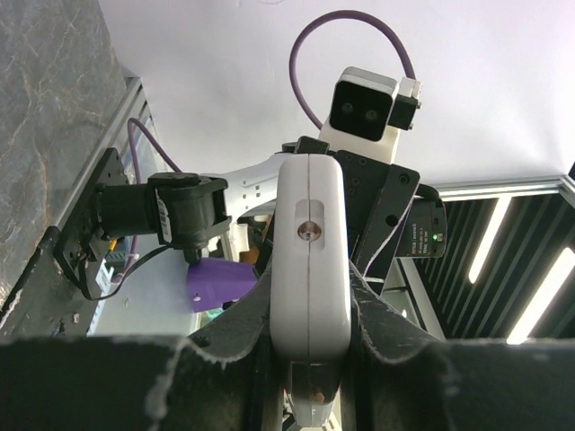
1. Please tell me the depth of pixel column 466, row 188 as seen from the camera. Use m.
0.884 m
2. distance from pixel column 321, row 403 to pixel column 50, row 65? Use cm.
45.2 cm
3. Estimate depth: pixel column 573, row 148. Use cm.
84.3 cm
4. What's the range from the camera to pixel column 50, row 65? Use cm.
41.6 cm
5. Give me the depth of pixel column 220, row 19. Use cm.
62.1 cm
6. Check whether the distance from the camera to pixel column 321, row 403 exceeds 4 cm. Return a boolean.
True
